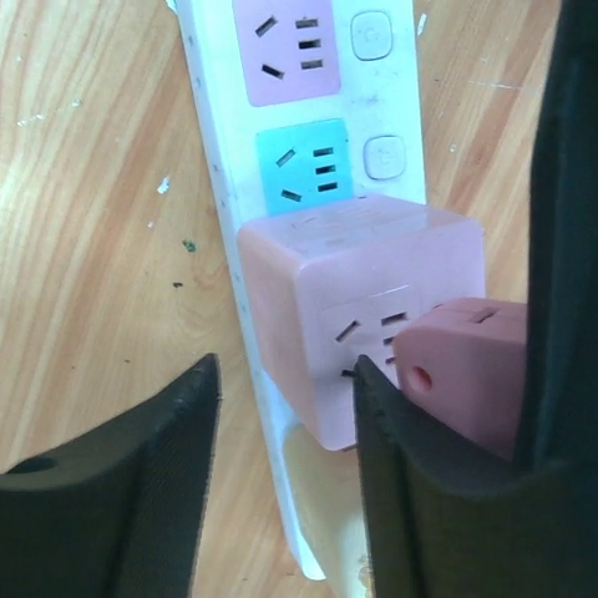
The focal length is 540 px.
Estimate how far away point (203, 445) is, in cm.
11.7
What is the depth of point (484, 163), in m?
0.25
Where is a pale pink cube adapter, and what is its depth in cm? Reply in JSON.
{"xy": [353, 262], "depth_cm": 13.9}
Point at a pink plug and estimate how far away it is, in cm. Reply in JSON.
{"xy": [460, 345], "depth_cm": 9.7}
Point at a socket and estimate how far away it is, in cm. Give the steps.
Location: (302, 150)
Endpoints: (260, 174), (349, 159)
Size in pixels = sqrt((349 - 260)^2 + (174 - 159)^2) = 90 px
True size ≈ 3.3 cm
Distance from the camera = focal length * true size / size in pixels = 540 * 3.3 / 90 = 19.8 cm
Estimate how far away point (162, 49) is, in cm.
18.9
